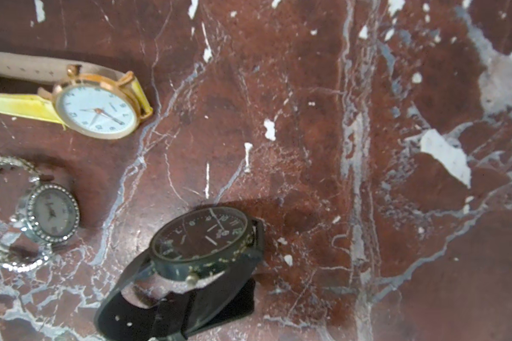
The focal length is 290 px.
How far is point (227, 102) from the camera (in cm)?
12.8
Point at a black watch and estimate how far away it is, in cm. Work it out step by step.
Pixel: (213, 240)
Edge pixels: (96, 314), (263, 245)
Span in the image = √((263 - 96)² + (314 - 245)²) = 181 px
True span ≈ 7.4 cm
Depth = focal length · true span / span in the image = 290 · 7.4 / 181 = 11.9 cm
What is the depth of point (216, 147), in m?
0.13
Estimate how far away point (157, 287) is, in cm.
14.4
